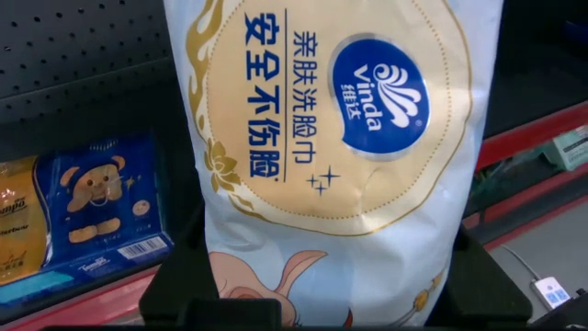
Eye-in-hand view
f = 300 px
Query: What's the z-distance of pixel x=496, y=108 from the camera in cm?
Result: 45.0 centimetres
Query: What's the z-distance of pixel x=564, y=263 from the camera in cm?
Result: 120.3 centimetres
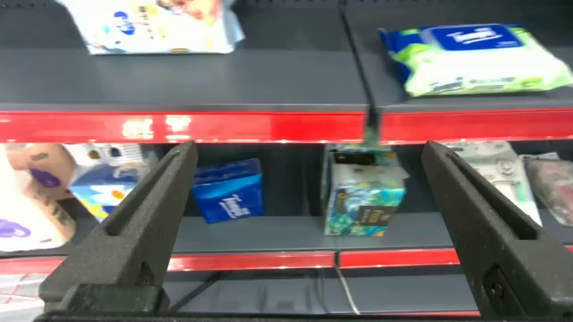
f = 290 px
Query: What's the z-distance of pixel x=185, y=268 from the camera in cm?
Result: 69.4 centimetres
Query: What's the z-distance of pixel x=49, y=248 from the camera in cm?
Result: 69.5 centimetres
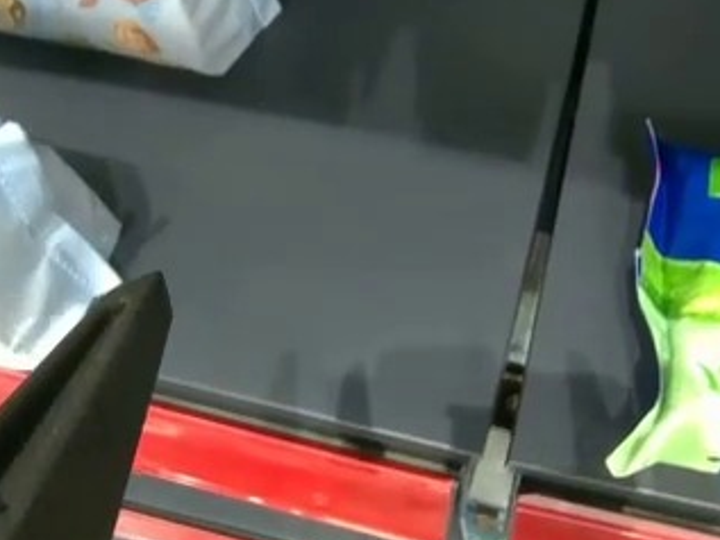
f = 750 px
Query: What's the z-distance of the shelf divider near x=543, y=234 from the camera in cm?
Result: 31.3 centimetres
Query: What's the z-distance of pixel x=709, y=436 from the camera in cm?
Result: 22.0 centimetres
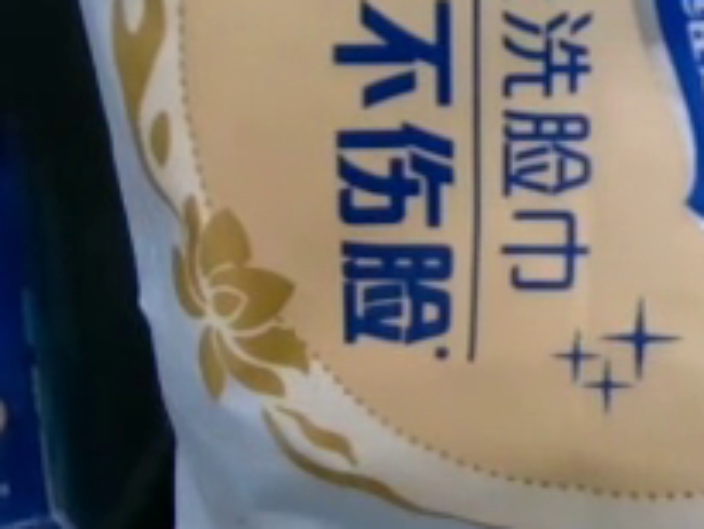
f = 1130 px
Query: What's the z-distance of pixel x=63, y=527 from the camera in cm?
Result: 30.6 centimetres
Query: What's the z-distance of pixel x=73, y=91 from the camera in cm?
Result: 47.1 centimetres
